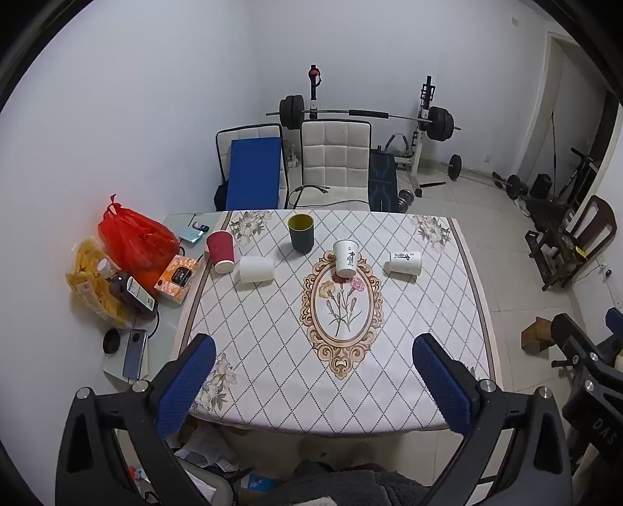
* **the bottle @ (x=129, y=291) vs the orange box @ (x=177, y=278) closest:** The bottle.
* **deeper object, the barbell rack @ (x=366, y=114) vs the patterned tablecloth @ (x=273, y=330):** The barbell rack.
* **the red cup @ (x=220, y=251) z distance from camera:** 64.3 centimeters.
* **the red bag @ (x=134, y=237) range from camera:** 55.6 centimeters.
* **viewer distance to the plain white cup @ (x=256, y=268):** 61.4 centimeters.
